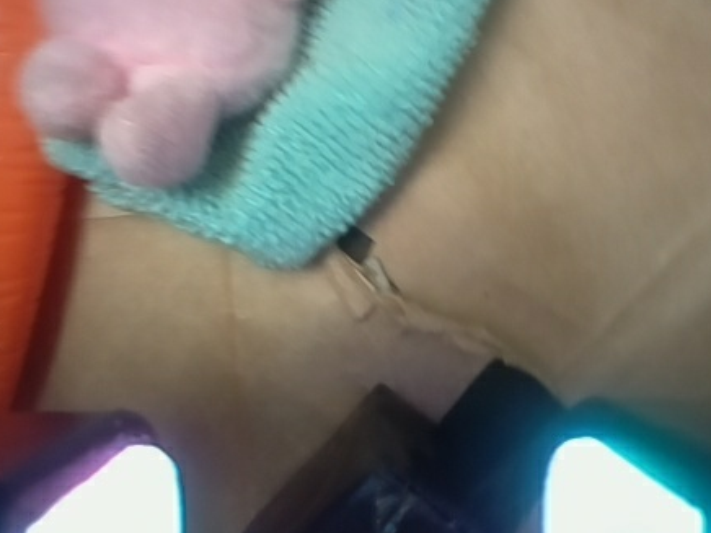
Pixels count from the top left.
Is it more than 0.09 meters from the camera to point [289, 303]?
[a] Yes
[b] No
[a]
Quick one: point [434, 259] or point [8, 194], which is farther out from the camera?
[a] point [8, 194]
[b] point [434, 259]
[b]
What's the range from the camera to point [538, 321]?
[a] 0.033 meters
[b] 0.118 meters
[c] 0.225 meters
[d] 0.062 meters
[b]
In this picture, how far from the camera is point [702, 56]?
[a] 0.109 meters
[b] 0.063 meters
[a]
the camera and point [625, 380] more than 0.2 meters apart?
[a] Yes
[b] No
[b]
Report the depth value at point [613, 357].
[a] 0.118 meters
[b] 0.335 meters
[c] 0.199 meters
[a]
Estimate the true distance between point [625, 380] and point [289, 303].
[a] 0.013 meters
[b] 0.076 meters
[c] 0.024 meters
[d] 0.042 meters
[b]
